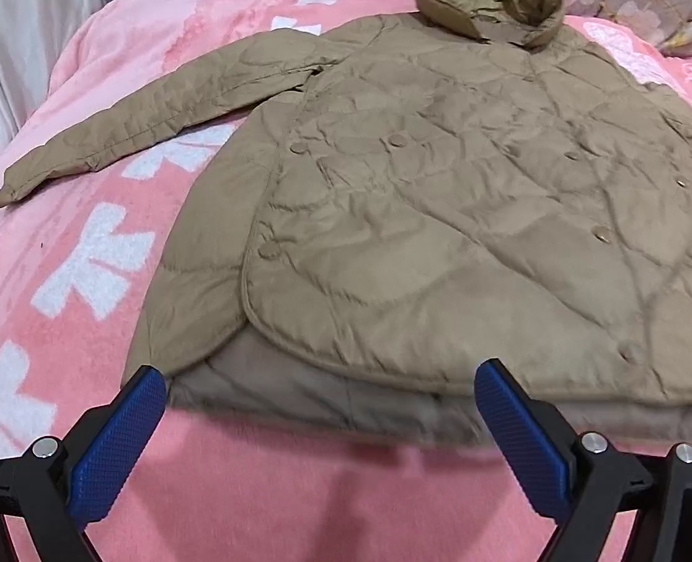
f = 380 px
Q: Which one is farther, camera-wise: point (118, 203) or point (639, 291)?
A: Point (118, 203) is the more distant one.
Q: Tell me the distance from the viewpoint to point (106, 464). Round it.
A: Somewhere near 0.07 m.
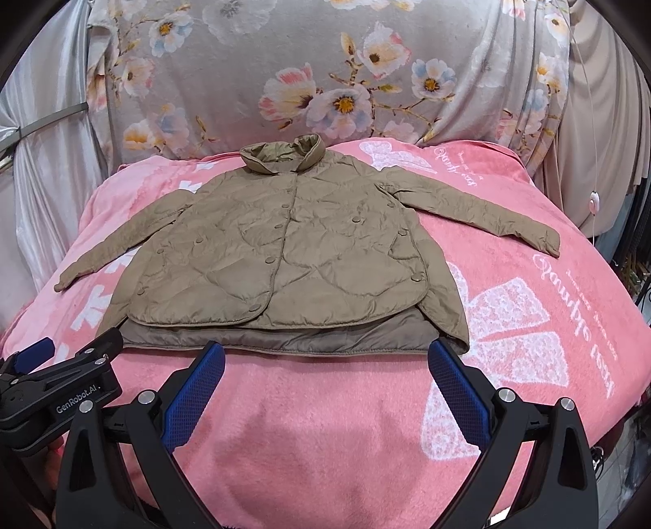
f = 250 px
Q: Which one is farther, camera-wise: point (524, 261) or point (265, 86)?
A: Point (265, 86) is the more distant one.
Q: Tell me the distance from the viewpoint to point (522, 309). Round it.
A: Somewhere near 0.27 m.
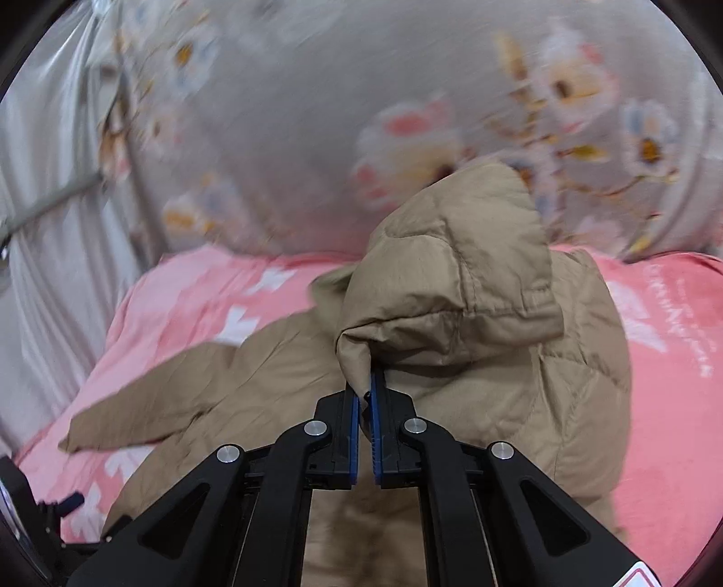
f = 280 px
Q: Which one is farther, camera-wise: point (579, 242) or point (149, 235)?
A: Point (149, 235) is the more distant one.
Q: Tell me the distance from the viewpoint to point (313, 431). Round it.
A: Somewhere near 0.07 m.
